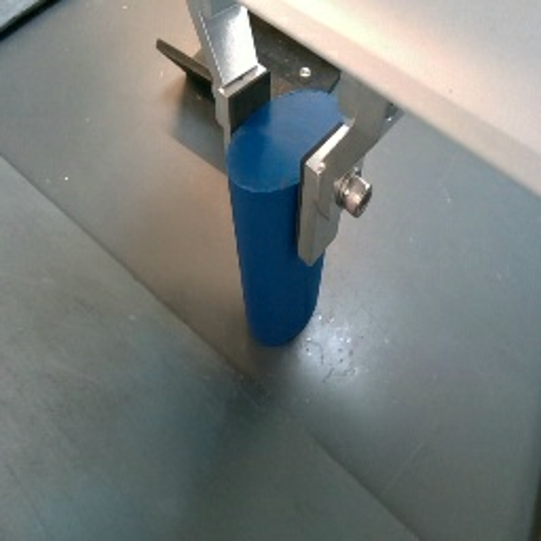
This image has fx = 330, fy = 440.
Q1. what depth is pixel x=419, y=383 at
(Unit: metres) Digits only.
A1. 0.193

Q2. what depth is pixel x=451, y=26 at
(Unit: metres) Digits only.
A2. 0.063

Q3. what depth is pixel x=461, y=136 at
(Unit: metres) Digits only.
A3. 0.066

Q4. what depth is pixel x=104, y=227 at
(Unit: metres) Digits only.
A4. 0.235

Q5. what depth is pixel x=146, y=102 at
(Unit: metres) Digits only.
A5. 0.286

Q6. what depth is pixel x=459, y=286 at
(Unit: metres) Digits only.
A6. 0.218

